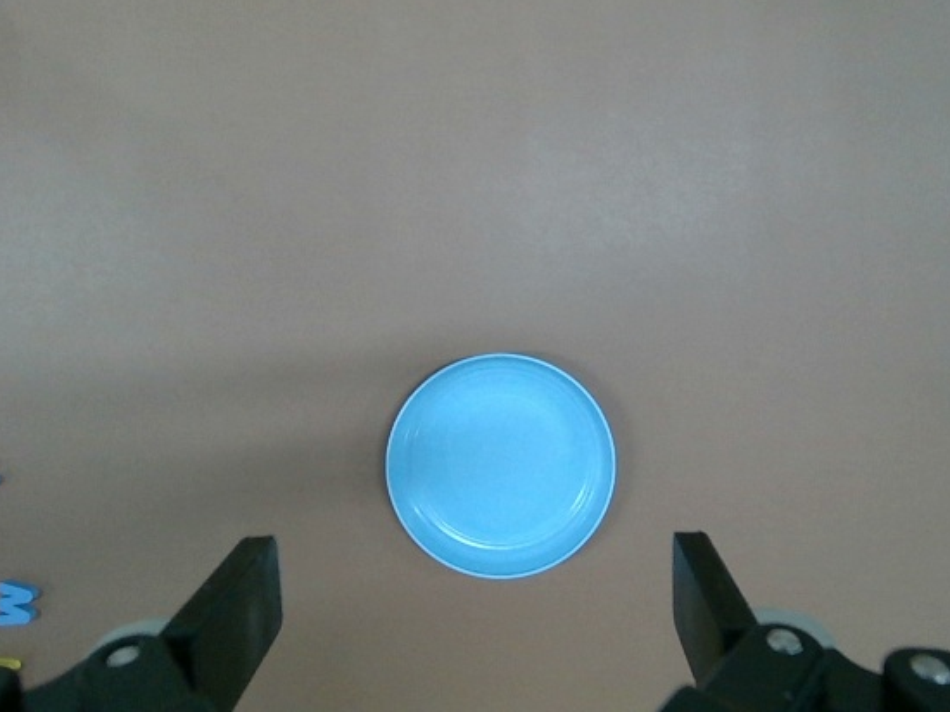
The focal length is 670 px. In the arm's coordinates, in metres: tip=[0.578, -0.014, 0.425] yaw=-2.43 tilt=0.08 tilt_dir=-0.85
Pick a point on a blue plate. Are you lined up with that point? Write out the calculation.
Blue plate: pixel (501, 448)
Going straight down, the gripper lands at: (505, 347)
Gap right in the image ≈ -0.005 m
Gap up in the image ≈ -0.088 m
Image right, in the arm's axes = (cos(yaw), sin(yaw)) = (cos(-2.43), sin(-2.43)) = (-0.757, -0.653)
Image up, in the arm's axes = (-sin(yaw), cos(yaw)) = (0.653, -0.757)
Move = gap right × image right + gap up × image up = -0.005 × (-0.757, -0.653) + (-0.088) × (0.653, -0.757) = (-0.054, 0.070) m
New position = tip + move = (0.578, -0.014) + (-0.054, 0.070) = (0.524, 0.056) m
Length of the move = √((-0.054)² + 0.070²) = 0.088 m
Lined up (within 0.02 m)? 0.088 ≥ 0.02, so no
